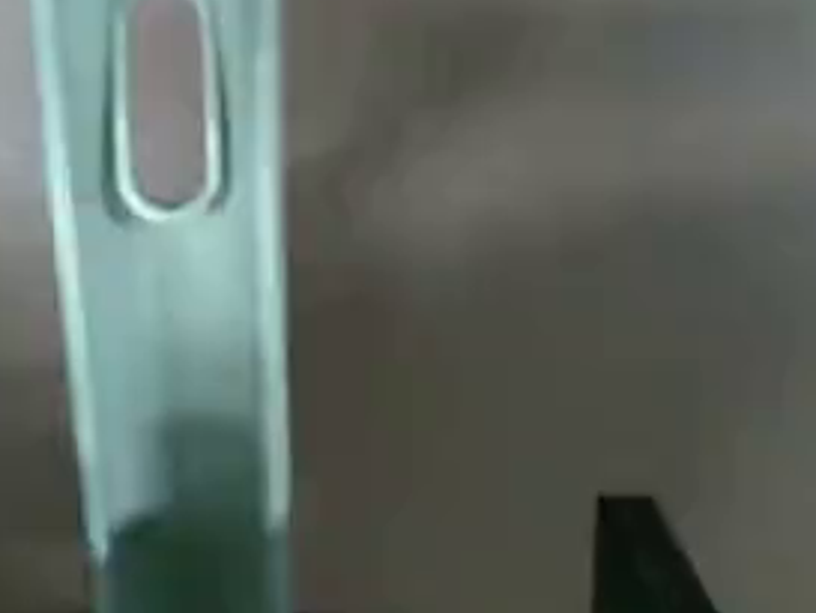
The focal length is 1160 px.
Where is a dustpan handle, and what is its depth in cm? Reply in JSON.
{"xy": [168, 291], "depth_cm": 17.0}
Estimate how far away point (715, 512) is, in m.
0.245
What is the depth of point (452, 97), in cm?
23.9
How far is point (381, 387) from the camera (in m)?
0.240
